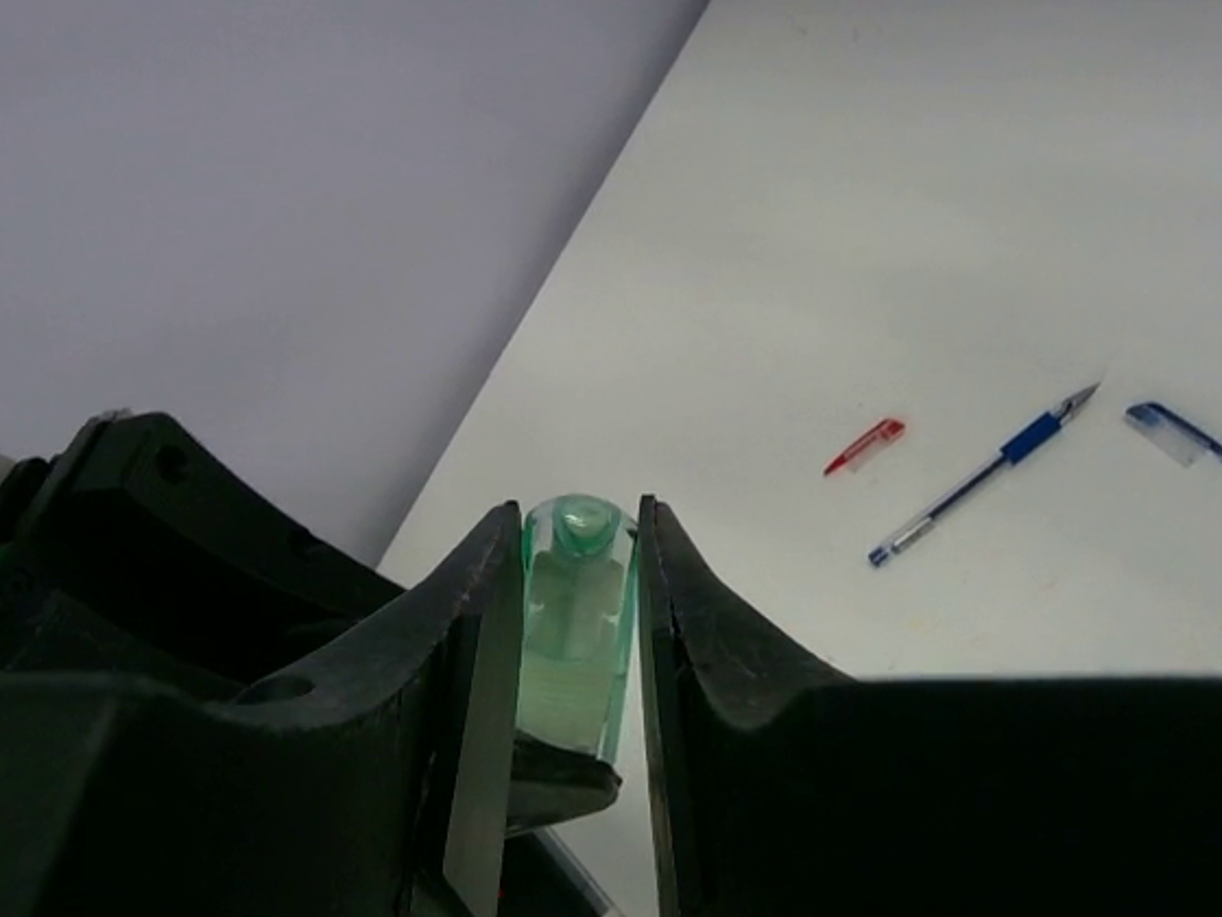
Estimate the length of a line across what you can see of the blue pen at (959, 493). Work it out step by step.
Physical size ≈ 13.5 cm
Endpoints: (872, 561), (1096, 387)
Apparent size = √((1096 - 872)² + (561 - 387)²) = 284 px
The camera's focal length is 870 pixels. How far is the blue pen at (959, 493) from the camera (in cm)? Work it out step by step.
Depth = focal length × physical size / apparent size = 870 × 13.5 / 284 = 41.4 cm
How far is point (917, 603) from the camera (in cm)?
42.1
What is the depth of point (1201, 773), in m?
0.031
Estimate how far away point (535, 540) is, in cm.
15.0
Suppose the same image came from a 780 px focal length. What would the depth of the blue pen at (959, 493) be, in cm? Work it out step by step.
Depth = focal length × physical size / apparent size = 780 × 13.5 / 284 = 37.1 cm
